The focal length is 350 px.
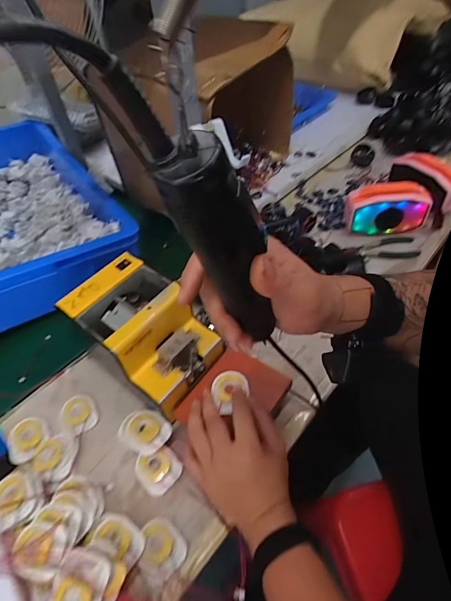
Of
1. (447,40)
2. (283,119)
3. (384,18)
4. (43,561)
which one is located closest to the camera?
(43,561)

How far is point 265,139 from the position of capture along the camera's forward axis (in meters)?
0.889

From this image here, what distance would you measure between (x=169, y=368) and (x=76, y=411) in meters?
0.169

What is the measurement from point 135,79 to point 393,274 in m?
0.558

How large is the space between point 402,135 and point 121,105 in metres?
0.668

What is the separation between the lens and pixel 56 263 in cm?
56.1

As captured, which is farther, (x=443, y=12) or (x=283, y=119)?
(x=443, y=12)

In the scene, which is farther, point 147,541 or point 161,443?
point 161,443

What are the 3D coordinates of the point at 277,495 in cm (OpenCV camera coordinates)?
(5.6, 21.2, 38.0)

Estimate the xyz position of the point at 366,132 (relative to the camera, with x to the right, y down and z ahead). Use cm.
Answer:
(37.7, -45.0, 93.5)

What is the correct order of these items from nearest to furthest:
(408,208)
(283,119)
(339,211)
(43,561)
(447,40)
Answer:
(43,561), (408,208), (339,211), (283,119), (447,40)

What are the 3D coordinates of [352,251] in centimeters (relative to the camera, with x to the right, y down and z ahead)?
(23.8, -9.1, 65.5)

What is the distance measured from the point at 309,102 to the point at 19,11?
2.253 ft

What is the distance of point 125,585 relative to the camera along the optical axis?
0.370 metres

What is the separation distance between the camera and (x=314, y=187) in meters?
0.808

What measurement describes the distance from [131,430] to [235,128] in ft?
2.306

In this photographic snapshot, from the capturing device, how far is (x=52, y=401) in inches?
20.68

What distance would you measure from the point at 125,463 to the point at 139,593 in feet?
0.457

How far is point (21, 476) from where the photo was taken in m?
0.434

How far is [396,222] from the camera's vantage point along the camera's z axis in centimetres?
67.0

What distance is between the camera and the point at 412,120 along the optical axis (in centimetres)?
86.3

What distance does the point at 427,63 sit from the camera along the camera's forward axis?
100.1cm

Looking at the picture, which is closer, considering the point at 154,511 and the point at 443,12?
the point at 154,511
